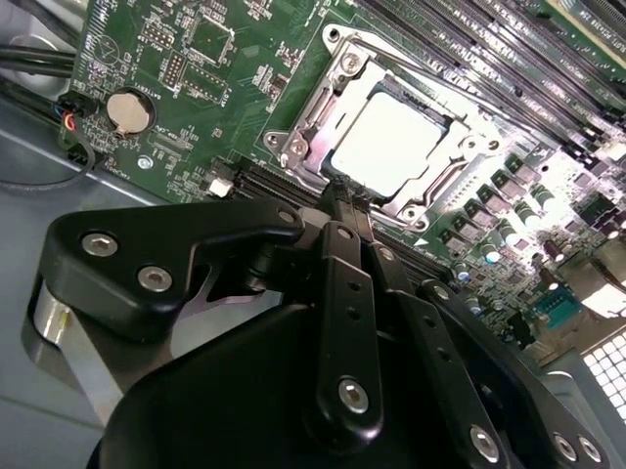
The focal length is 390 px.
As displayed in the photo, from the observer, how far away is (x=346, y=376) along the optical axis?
6.6 centimetres

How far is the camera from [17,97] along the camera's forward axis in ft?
0.661

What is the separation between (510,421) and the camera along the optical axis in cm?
8.6

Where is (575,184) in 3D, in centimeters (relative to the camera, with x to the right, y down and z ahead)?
(13.8, -2.5, 20.0)

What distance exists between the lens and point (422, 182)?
0.197 metres

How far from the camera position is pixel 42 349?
0.078 metres

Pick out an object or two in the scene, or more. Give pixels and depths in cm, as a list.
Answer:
- coin battery [130,111]: 18.3 cm
- cpu cover [318,111]: 17.9 cm

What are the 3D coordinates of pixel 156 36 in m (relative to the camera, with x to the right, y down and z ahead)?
(-0.069, -0.087, 0.170)

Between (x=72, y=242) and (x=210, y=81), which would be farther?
(x=210, y=81)

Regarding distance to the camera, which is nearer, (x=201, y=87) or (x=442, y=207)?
(x=201, y=87)

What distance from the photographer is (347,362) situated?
6.8 centimetres

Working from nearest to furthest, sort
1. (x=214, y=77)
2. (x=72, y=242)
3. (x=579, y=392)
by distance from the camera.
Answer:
(x=72, y=242) → (x=214, y=77) → (x=579, y=392)

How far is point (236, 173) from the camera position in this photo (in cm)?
19.0

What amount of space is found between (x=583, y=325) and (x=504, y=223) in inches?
3.19

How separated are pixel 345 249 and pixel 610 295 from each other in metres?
0.179

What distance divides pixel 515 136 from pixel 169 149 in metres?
0.173

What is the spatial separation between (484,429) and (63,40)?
228mm

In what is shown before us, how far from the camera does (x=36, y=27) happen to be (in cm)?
18.5
